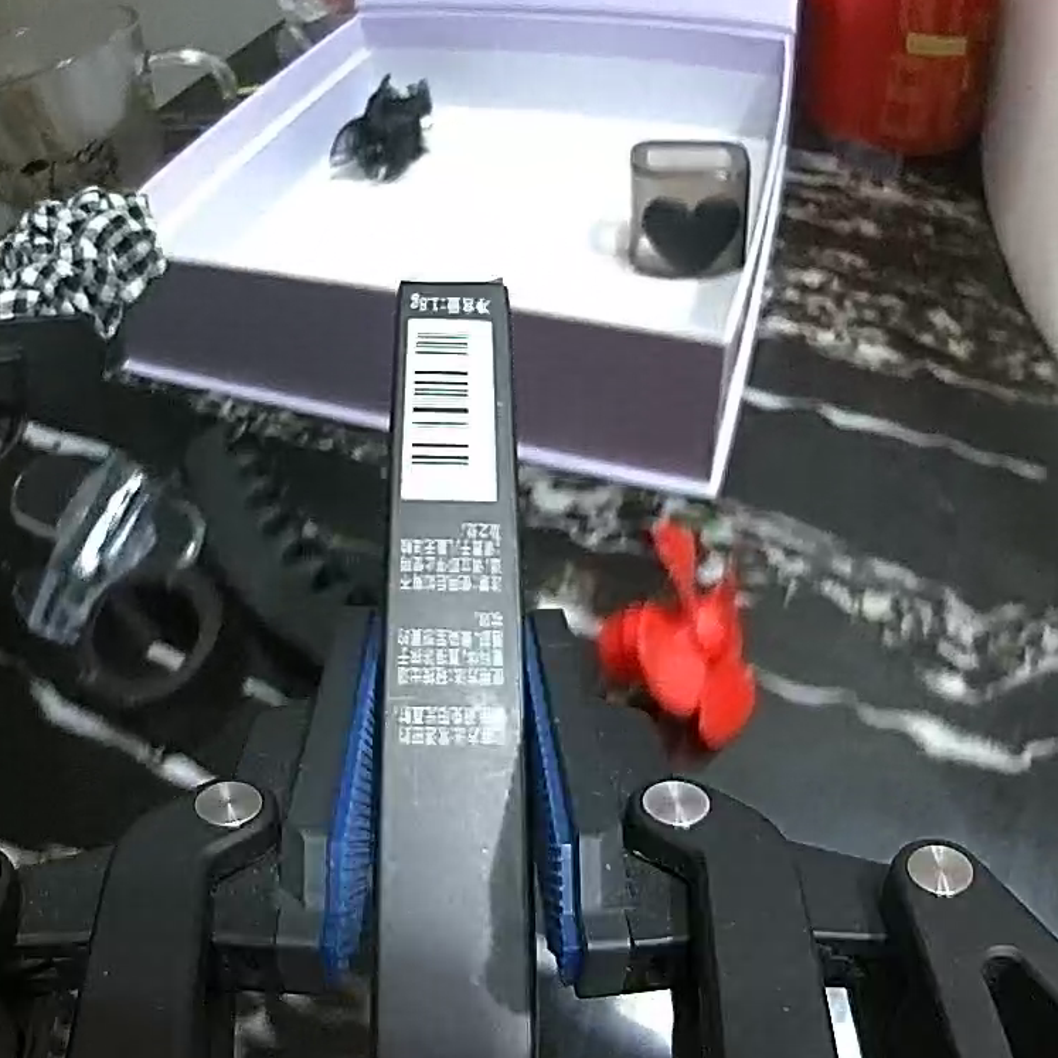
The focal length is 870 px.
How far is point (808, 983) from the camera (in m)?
0.051
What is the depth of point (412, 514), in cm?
11.6
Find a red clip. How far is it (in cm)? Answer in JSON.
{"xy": [683, 642], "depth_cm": 18.7}
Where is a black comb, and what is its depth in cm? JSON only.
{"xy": [272, 557], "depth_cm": 23.4}
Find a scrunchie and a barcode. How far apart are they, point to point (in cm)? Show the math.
Scrunchie: at (74, 252), depth ≈ 16.7 cm
Barcode: at (451, 410), depth ≈ 12.7 cm
Difference across the image ≈ 8.4 cm
Depth difference = 16.7 - 12.7 = 4.0 cm
Distance = sqrt(difference across the image^2 + depth difference^2) = sqrt(8.4^2 + 4.0^2) = 9.3 cm
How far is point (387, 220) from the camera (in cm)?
37.5
